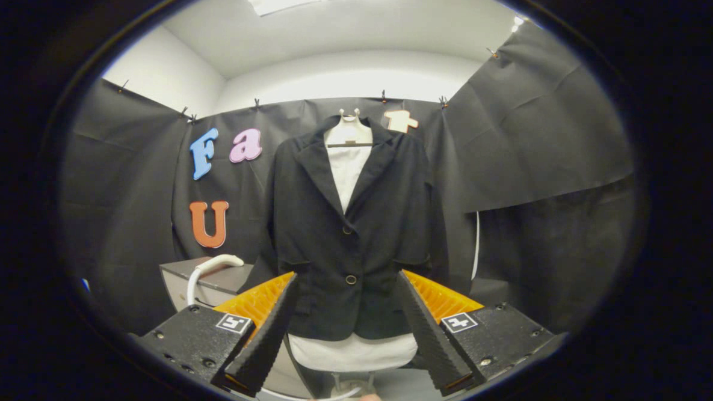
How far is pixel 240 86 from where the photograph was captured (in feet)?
3.882

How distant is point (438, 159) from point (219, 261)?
115.4cm

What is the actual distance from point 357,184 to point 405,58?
59.06 inches

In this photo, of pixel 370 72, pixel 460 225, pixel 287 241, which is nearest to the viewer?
pixel 287 241

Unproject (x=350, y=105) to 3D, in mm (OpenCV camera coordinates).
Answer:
(-30, -607, 960)

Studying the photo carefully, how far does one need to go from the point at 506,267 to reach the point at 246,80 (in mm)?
2357

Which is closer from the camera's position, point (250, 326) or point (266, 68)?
point (250, 326)

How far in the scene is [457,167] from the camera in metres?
0.894

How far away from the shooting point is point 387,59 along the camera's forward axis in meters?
1.112

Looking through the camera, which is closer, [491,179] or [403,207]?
[403,207]

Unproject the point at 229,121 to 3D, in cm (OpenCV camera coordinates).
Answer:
(-78.0, -55.7, 90.6)

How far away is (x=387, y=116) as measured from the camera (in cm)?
95.2

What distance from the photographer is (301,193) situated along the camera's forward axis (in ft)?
1.376

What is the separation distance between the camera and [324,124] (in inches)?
19.48

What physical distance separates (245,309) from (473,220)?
1.011 metres

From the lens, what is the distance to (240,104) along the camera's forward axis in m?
1.144

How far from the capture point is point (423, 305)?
89mm

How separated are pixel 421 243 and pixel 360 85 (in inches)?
47.52

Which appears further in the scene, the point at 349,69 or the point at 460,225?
the point at 349,69

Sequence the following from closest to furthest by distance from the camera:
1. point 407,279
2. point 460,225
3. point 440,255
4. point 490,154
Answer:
point 407,279 < point 440,255 < point 490,154 < point 460,225

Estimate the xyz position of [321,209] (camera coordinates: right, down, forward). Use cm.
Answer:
(-7.5, 2.2, 40.7)

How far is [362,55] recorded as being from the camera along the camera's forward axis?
113.6 centimetres

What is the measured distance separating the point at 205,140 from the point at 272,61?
1126 mm
